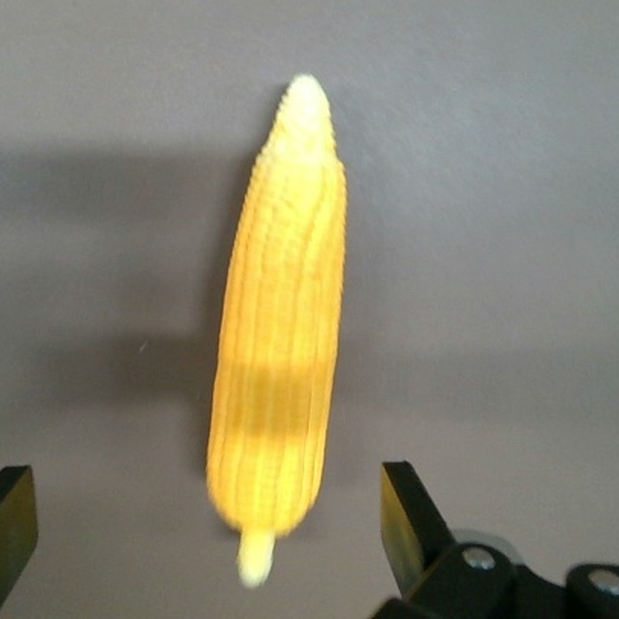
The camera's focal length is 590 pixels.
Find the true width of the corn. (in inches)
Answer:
About 1.7 inches
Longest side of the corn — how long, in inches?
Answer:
About 8.1 inches
